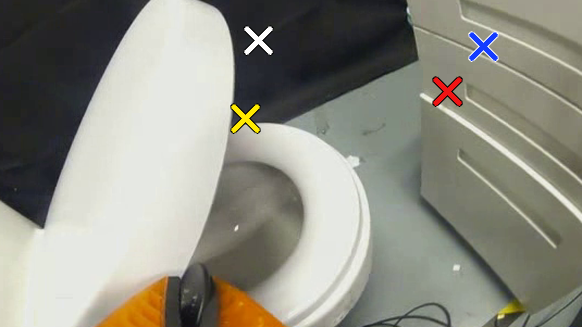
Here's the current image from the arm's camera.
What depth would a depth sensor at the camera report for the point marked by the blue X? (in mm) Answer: 328 millimetres
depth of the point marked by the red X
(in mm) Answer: 466 millimetres
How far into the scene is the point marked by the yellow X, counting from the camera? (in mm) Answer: 1162 millimetres
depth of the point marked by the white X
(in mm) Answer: 987 millimetres
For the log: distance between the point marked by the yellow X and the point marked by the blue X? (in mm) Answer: 913 millimetres
